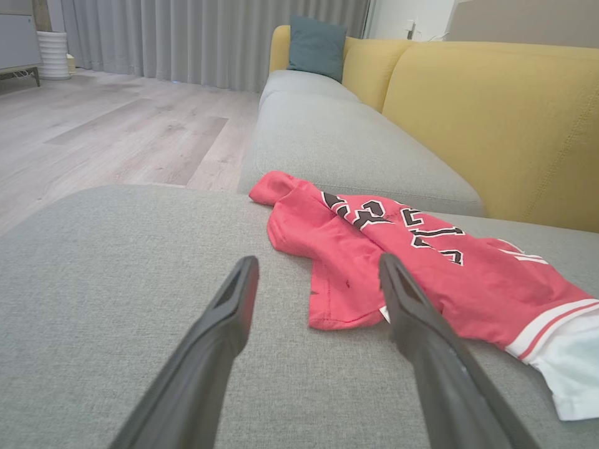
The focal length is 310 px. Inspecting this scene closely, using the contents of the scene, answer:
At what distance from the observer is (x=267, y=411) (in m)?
0.182

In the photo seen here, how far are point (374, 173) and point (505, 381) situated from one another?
50.1 cm

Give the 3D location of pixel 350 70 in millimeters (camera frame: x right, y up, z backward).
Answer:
(380, 1146, -2287)

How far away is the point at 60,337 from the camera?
21.2 centimetres

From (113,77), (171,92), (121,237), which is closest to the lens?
(121,237)

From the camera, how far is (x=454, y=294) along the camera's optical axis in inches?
9.50

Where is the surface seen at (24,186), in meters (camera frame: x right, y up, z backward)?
(-0.970, 0.136, -1.098)

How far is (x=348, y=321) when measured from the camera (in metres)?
0.231

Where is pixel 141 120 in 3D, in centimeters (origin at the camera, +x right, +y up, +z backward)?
(-98.4, 65.0, -197.2)

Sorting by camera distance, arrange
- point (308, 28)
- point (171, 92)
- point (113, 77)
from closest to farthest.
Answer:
point (308, 28), point (171, 92), point (113, 77)

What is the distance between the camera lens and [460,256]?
0.304 meters

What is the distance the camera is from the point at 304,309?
252 mm

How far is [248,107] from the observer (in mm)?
2756

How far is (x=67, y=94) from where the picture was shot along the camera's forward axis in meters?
2.298

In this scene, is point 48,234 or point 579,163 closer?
point 48,234

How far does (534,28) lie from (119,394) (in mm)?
1482

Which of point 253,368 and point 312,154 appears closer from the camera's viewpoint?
point 253,368

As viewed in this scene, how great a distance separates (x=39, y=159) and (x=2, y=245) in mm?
1292

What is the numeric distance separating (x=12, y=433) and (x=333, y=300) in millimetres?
215

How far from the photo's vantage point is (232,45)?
3267mm

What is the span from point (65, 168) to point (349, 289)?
1435 millimetres

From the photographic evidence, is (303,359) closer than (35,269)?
Yes

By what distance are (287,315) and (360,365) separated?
0.069 metres
